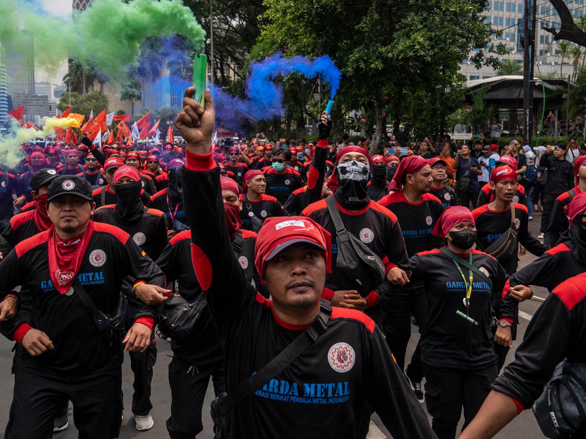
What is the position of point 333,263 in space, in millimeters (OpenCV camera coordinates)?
(331, 357, 5117)

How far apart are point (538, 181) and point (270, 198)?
10918mm

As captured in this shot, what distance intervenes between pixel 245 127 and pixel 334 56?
17.3m

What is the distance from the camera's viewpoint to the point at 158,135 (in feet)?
98.0

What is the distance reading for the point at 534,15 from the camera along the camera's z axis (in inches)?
811

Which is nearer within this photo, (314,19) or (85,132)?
(314,19)

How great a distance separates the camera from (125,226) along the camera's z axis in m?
6.07

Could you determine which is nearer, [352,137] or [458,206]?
[458,206]

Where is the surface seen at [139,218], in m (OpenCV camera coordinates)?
(-1.48, -0.01, 6.10)

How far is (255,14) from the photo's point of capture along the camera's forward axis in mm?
35879

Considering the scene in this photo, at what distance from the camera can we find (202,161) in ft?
6.93

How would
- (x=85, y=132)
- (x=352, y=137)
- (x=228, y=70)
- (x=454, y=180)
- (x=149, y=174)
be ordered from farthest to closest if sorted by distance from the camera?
(x=228, y=70), (x=352, y=137), (x=85, y=132), (x=454, y=180), (x=149, y=174)

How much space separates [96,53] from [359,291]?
15.0m

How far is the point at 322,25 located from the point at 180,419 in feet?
47.0

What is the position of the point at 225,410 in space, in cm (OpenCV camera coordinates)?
(-26, 73, 241)

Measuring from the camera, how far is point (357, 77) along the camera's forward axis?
17.1 meters

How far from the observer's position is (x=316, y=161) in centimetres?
634

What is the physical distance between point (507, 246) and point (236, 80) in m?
36.8

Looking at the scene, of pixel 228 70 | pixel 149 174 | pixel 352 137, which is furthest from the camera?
pixel 228 70

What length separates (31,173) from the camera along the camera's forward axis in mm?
10626

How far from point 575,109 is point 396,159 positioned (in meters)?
19.9

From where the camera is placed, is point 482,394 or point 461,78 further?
point 461,78

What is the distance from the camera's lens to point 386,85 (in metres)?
17.2
